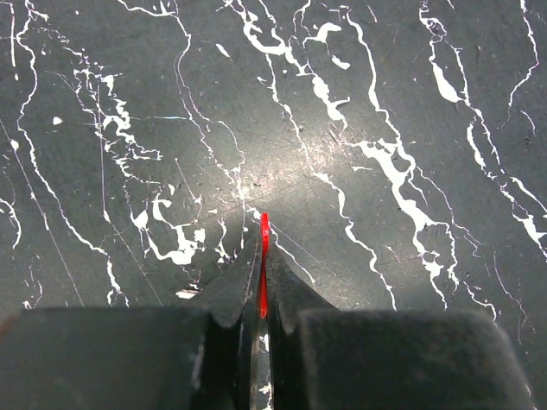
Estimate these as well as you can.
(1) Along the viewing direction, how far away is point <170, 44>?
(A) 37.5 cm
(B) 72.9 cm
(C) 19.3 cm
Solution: (C)
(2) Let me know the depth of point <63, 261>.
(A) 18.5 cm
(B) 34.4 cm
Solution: (A)
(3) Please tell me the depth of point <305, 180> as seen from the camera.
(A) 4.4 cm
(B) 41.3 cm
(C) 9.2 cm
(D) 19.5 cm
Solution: (D)
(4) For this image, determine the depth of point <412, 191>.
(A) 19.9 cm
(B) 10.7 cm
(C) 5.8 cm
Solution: (A)
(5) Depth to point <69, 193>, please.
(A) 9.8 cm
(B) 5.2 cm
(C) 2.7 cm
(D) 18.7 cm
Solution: (D)
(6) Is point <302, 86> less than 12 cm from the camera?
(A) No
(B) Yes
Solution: (A)
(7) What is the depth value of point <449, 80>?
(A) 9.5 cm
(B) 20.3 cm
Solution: (B)
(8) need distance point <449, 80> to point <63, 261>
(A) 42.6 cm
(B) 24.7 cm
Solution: (B)
